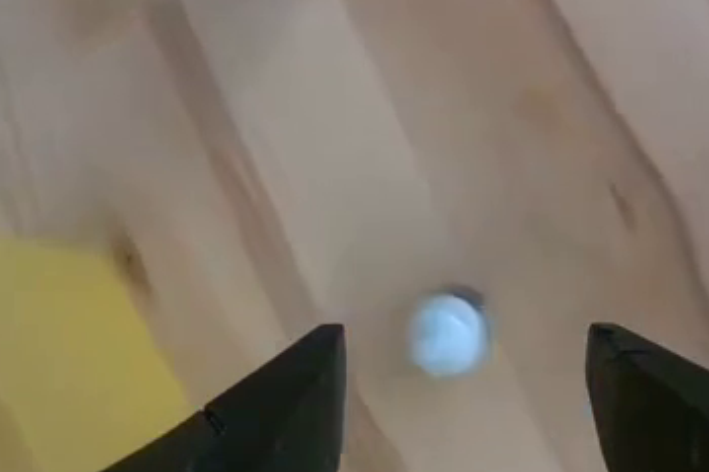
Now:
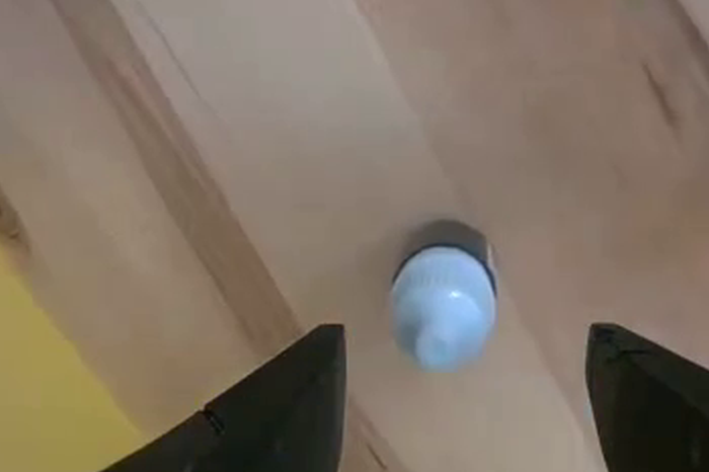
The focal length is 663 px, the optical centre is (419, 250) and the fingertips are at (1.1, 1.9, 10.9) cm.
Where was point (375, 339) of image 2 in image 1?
[396, 372]
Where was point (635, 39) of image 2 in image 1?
[602, 166]
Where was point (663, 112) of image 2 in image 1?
[623, 218]
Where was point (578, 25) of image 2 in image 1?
[560, 152]
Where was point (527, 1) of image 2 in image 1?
[523, 133]
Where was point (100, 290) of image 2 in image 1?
[196, 326]
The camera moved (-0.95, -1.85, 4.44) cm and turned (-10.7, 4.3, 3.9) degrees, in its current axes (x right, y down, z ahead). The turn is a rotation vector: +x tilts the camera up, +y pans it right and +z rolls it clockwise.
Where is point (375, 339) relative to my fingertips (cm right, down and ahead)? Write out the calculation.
Match in image 1: (396, 372)
Lens distortion: small
Corrected for the turn = (396, 372) rotated by (10.7, -4.3, -3.9) degrees = (351, 250)
Parallax in y = 250 - 339 = -89 px
Pixels from centre = 250 - 250 = 0 px
Depth = (focal length * move down - pixels from centre * move ahead) / parallax = (663 * (-1.85) - 0 * 4.44) / (-89) = (-1226.55 - 0) / (-89) = -1226.55 / (-89) = 13.8 cm
Right of the camera = (x - centre x) * depth / focal length = (375 - 419) * 13.8 / 663 = -0.9 cm
Down from the camera = (y - centre y) * depth / focal length = (339 - 250) * 13.8 / 663 = 1.9 cm
From the fingertips = (right, down, depth) - fingertips = (-0.9, 1.9, 13.8) - (1.1, 1.9, 10.9) = (-2.0, 0.0, 2.9) cm
Between the fingers? no
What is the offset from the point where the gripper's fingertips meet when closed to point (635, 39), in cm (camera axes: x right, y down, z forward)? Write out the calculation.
Match in image 1: (602, 166)
Lens distortion: small
Corrected for the turn = (602, 166) rotated by (10.7, -4.3, -3.9) degrees = (546, 27)
Parallax in x = 546 - 635 = -89 px
Pixels from centre = 546 - 419 = 127 px
Depth = (focal length * move right - pixels from centre * move ahead) / parallax = (663 * (-0.95) - 127 * 4.44) / (-89) = (-629.85 - 563.88) / (-89) = -1193.73 / (-89) = 13.4 cm
Right of the camera = (x - centre x) * depth / focal length = (635 - 419) * 13.4 / 663 = 4.4 cm
Down from the camera = (y - centre y) * depth / focal length = (39 - 250) * 13.4 / 663 = -4.3 cm
From the fingertips = (right, down, depth) - fingertips = (4.4, -4.3, 13.4) - (1.1, 1.9, 10.9) = (3.3, -6.2, 2.5) cm
Between the fingers? no
